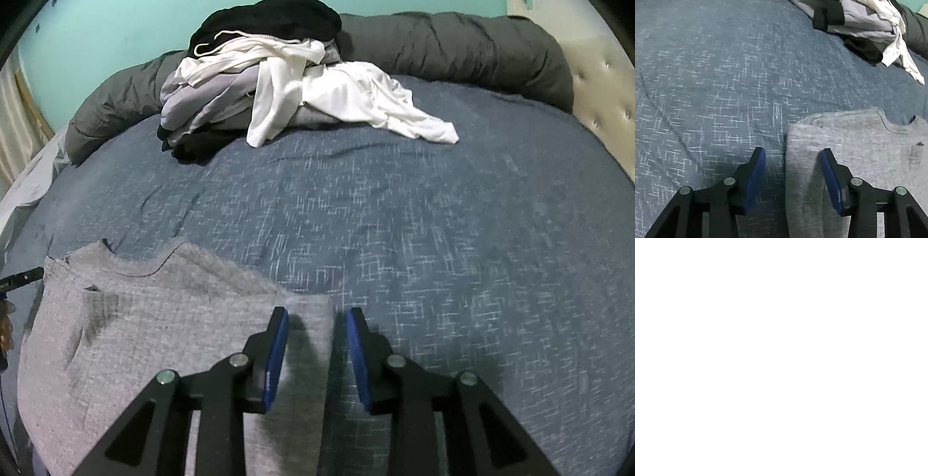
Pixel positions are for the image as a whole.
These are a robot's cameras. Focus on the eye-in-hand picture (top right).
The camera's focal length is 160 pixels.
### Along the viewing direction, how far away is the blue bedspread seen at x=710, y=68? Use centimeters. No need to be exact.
18cm.

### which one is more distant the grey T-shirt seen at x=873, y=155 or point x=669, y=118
The grey T-shirt seen at x=873, y=155.

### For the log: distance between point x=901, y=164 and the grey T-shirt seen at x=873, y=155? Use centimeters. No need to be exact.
6cm.

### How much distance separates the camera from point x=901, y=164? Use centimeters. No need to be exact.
18cm.

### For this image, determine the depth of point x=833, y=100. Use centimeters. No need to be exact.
22cm.

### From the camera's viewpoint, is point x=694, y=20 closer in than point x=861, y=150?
No.

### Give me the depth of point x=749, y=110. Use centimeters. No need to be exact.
17cm.

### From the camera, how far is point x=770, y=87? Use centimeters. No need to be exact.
19cm.

